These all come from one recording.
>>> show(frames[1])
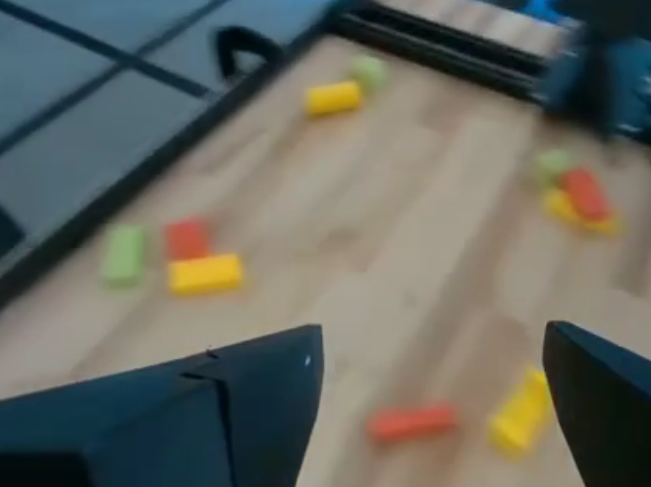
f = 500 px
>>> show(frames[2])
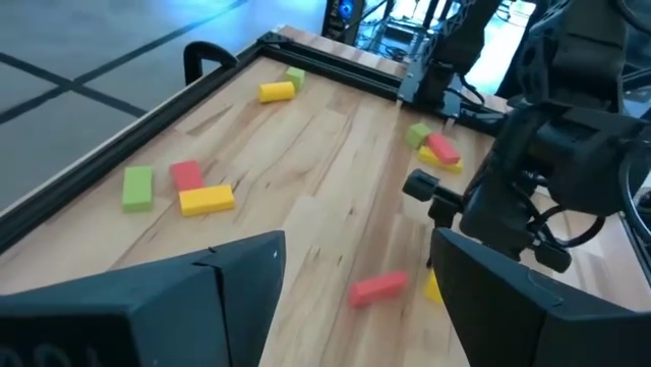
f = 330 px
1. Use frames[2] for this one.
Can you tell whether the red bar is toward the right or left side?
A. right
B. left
B.
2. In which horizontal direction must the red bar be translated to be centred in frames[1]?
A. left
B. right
A.
